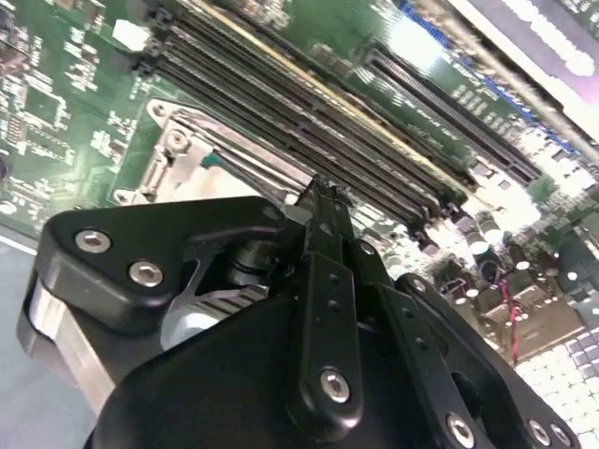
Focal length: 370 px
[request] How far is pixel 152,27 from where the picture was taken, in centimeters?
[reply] 12.7cm
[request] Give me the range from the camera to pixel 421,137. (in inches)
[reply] 6.2in
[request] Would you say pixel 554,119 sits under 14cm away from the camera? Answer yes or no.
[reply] Yes
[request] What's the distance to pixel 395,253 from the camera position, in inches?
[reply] 7.8in
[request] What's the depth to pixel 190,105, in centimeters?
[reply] 15.5cm
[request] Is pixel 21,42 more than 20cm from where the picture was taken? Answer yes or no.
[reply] No
